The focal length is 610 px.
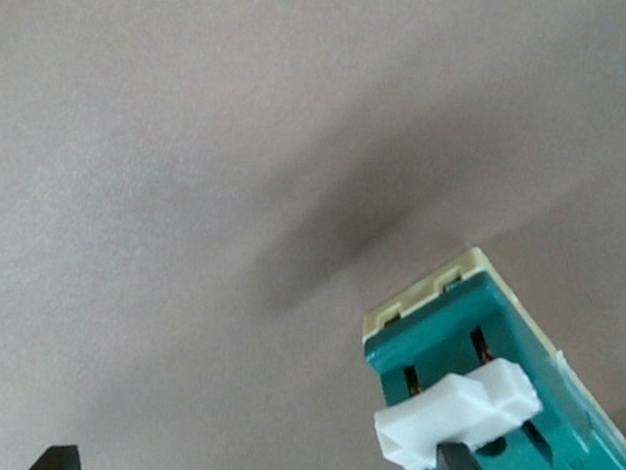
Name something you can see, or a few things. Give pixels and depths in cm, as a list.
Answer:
- green load switch (581, 466): 17.3 cm
- white lever (455, 416): 14.9 cm

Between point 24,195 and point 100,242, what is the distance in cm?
3.0

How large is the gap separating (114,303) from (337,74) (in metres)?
0.111

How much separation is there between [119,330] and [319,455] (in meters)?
0.087

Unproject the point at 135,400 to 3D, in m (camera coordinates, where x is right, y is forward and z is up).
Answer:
(-0.067, 0.227, -0.063)

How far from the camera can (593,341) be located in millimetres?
193

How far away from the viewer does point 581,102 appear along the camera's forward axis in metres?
0.168

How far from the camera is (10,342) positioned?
0.224 meters

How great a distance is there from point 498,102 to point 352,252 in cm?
6.3

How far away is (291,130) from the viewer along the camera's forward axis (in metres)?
0.181

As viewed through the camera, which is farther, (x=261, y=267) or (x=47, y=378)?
(x=47, y=378)

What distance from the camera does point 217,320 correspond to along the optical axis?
0.685 ft

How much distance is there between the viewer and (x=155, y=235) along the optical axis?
199 millimetres

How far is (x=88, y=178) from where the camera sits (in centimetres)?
19.5

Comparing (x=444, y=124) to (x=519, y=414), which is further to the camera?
(x=444, y=124)

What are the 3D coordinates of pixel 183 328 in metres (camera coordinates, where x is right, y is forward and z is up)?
(-0.046, 0.212, -0.033)

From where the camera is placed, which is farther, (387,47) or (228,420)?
(228,420)

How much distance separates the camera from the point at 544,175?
17.6 cm
